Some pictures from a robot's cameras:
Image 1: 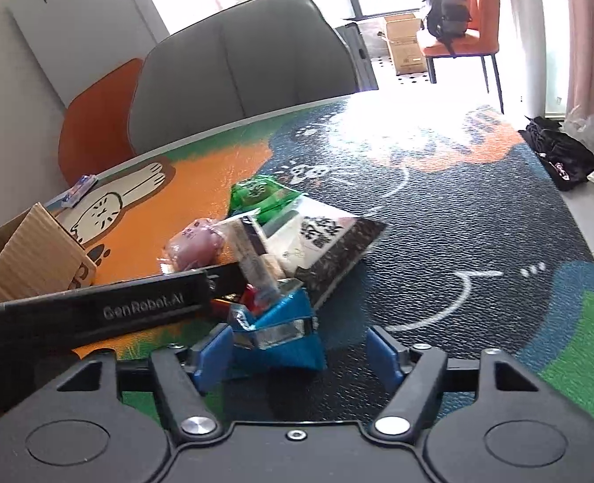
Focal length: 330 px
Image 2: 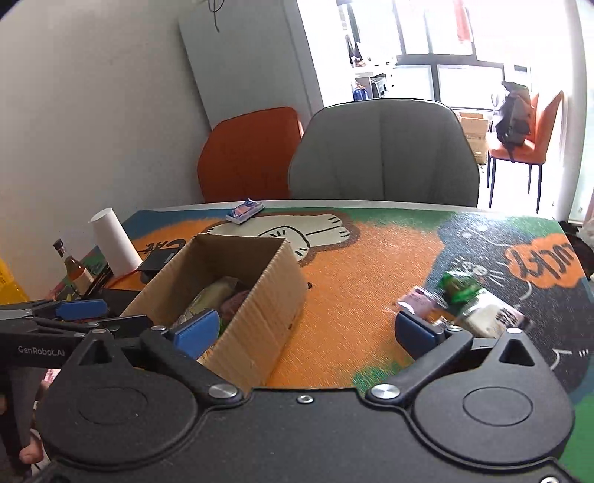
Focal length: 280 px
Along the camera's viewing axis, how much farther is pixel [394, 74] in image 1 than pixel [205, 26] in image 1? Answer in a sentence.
The difference in camera distance, pixel [394, 74] in image 1 minus pixel [205, 26] in image 1, is 162.1 centimeters.
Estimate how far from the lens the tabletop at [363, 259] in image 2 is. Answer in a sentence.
The camera sees the tabletop at [363, 259] in image 2 at a depth of 39.5 centimeters.
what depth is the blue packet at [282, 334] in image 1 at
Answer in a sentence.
Relative to the camera, the blue packet at [282, 334] in image 1 sits at a depth of 14.8 centimeters.
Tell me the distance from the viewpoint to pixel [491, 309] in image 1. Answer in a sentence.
The estimated depth of pixel [491, 309] in image 1 from the camera is 15.1 centimeters.
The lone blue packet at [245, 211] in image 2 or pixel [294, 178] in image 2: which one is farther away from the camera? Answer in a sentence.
Between the lone blue packet at [245, 211] in image 2 and pixel [294, 178] in image 2, the object deeper in the scene is pixel [294, 178] in image 2.
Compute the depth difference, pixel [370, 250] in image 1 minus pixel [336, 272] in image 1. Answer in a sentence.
The depth gap between pixel [336, 272] in image 1 and the farther pixel [370, 250] in image 1 is 2.7 centimeters.
